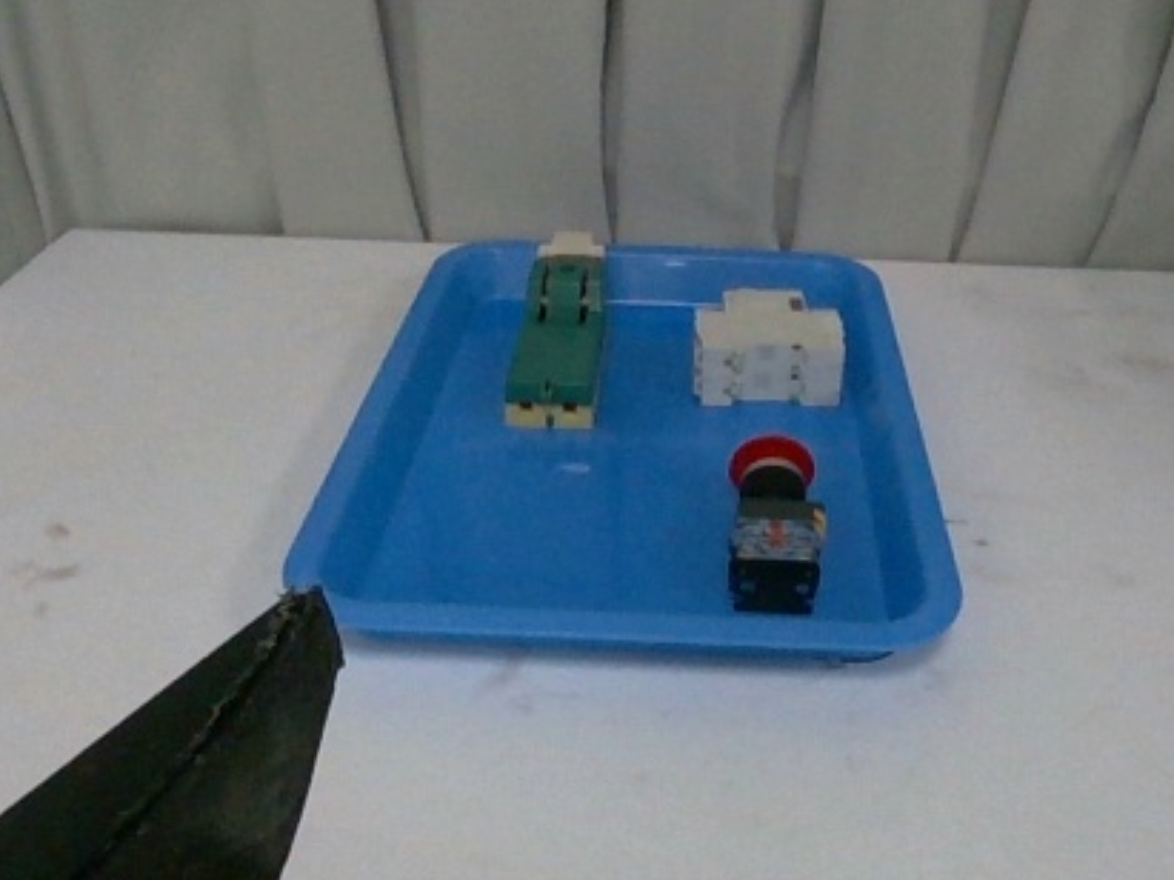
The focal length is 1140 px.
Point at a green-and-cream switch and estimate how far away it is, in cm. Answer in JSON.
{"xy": [561, 335], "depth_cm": 60.3}
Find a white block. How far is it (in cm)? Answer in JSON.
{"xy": [769, 355], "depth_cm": 59.4}
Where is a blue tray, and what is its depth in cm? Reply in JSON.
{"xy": [507, 524], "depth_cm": 51.6}
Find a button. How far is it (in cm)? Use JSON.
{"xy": [769, 530], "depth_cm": 46.8}
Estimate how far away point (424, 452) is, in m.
0.560
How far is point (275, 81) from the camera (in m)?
0.673
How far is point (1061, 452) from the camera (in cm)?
57.9
